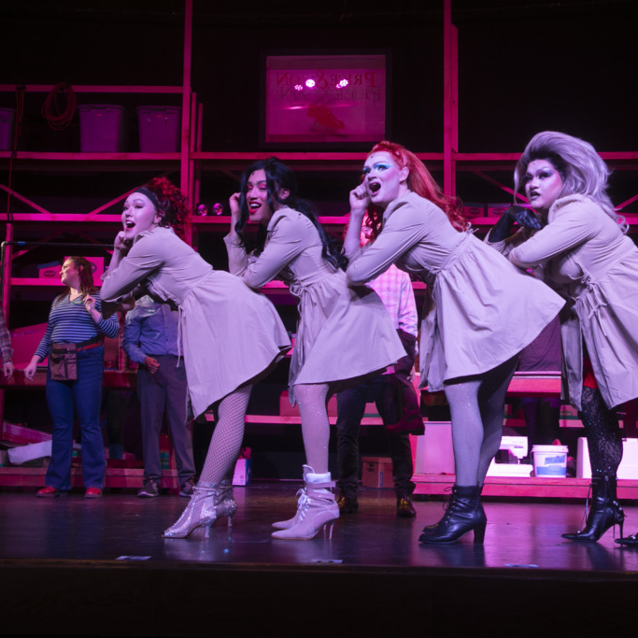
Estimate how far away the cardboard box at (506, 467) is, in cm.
470.3
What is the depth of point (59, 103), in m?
6.023
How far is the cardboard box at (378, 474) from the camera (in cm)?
569.1
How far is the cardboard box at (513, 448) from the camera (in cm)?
484.0
